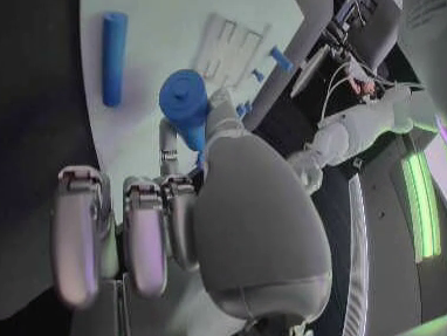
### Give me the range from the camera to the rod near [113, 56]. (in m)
I'd say 0.072 metres.

